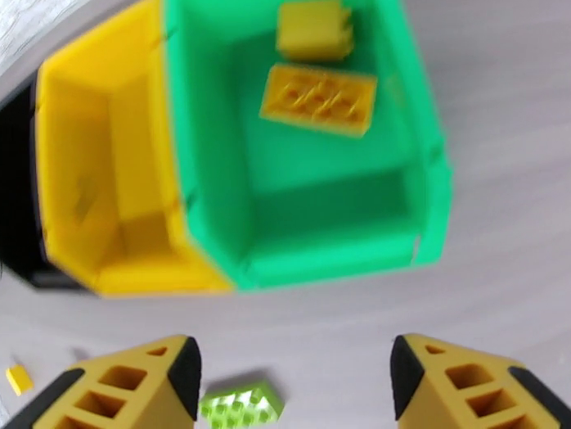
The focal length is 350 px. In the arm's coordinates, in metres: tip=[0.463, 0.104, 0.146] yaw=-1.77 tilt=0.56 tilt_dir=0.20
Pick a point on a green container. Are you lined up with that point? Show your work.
Green container: pixel (303, 169)
Spot straight below the gripper: (346, 279)
Error right in the picture ≈ -0.031 m
Error up in the picture ≈ 0.062 m
Picture right, in the arm's axes = (cos(yaw), sin(yaw)) = (cos(-1.77), sin(-1.77)) = (-0.198, -0.980)
Picture up, in the arm's axes = (-sin(yaw), cos(yaw)) = (0.980, -0.198)
Move = error right · picture right + error up · picture up = -0.031 · (-0.198, -0.980) + 0.062 · (0.980, -0.198) = (0.067, 0.018) m
Target = tip + move = (0.463, 0.104) + (0.067, 0.018) = (0.530, 0.122) m
Distance to move = √(0.067² + 0.018²) = 0.069 m
Lined up (within 0.02 m)? 0.069 ≥ 0.02, so no
